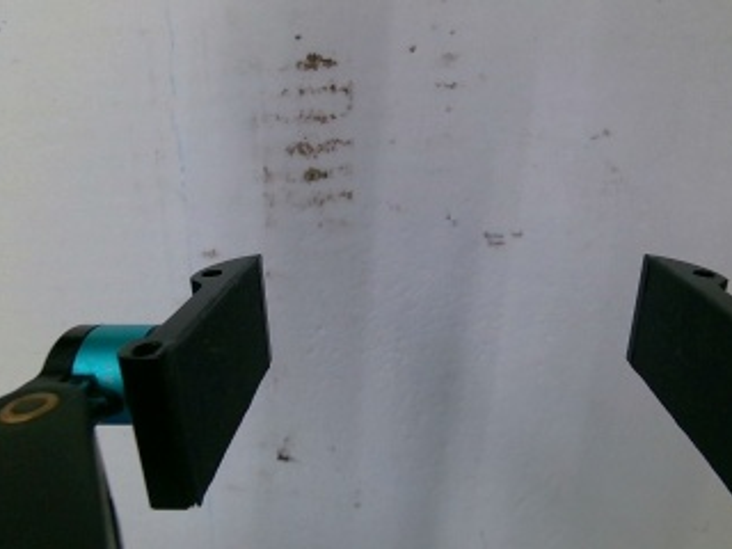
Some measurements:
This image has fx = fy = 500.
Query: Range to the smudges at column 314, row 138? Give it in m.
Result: It's about 0.209 m away.
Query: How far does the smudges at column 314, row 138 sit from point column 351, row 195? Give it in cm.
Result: They're about 2.8 cm apart.
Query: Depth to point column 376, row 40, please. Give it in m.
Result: I'd estimate 0.198 m.
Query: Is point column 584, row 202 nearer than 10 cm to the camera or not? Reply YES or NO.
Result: NO
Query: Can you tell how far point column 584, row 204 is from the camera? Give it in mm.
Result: Depth: 195 mm.
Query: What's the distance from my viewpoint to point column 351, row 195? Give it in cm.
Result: Point column 351, row 195 sits about 21.1 cm away.
